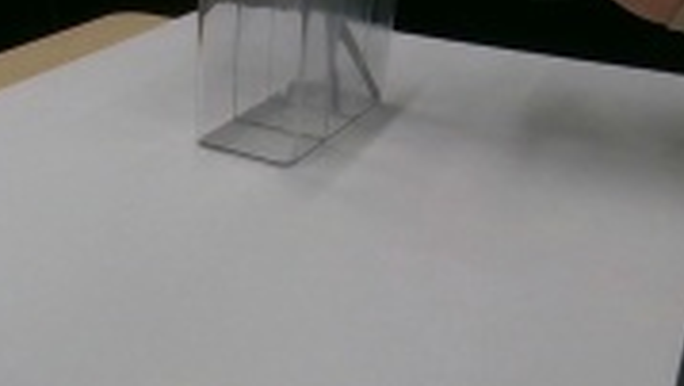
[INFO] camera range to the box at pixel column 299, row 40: 16.1 in
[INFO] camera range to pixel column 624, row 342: 12.7 in
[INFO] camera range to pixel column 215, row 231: 14.4 in
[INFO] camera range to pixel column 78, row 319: 11.5 in
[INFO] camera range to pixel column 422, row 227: 15.4 in
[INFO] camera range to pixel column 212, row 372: 10.9 in
